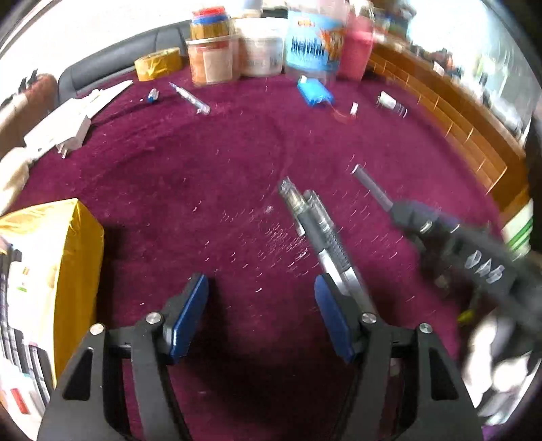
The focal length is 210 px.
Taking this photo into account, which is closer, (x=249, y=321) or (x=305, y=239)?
(x=249, y=321)

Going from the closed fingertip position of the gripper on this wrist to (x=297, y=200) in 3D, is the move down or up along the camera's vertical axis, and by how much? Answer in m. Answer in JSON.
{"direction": "up", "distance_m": 0.053}

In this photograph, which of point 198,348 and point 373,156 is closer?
point 198,348

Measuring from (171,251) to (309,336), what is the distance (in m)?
0.11

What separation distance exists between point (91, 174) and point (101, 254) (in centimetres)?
12.7

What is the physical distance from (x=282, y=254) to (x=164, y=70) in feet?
1.49

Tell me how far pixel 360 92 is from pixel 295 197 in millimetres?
303

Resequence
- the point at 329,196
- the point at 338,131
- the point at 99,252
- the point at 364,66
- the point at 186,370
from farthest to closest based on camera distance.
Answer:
the point at 364,66, the point at 338,131, the point at 329,196, the point at 99,252, the point at 186,370

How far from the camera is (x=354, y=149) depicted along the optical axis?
0.21m

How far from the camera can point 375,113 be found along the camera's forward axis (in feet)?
0.86

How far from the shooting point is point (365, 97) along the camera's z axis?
0.29m

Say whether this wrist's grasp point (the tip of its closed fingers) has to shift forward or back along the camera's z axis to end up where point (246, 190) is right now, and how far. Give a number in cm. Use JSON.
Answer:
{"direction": "forward", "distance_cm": 4.2}

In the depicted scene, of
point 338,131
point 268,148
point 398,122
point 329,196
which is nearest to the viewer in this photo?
point 329,196

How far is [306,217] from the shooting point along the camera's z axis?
15.4 cm

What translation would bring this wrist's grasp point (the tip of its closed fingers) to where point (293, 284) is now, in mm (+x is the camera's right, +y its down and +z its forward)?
(22, 5, 3)

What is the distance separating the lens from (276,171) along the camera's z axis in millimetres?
186

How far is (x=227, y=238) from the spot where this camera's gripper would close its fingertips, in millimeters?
39

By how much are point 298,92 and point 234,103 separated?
106 millimetres

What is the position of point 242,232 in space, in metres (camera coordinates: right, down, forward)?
(-0.013, 0.007, 0.152)

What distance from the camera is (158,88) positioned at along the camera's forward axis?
0.30 meters

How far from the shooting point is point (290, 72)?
12.12 inches

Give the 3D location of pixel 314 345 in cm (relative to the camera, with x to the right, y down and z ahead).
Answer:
(3.4, 7.6, 11.2)

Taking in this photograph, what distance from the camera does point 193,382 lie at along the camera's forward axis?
96mm

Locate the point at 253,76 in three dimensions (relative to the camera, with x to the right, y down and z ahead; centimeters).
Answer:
(-1.3, -25.9, 30.4)

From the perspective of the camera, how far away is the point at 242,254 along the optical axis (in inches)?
5.64

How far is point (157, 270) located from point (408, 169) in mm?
280

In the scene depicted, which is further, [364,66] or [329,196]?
[364,66]
